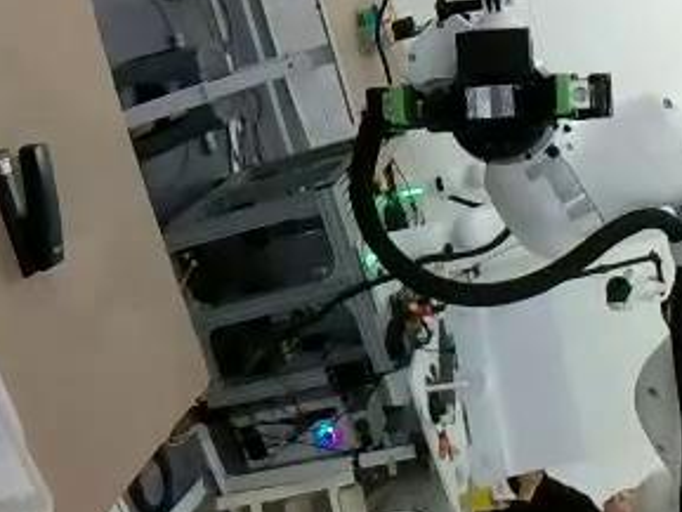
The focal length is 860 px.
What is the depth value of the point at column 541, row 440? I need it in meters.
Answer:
2.70 metres
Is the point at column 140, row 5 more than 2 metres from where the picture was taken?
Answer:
Yes
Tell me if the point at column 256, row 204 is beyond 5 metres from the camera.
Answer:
No
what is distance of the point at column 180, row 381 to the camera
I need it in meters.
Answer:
1.02 metres
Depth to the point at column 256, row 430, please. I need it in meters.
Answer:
2.99 metres
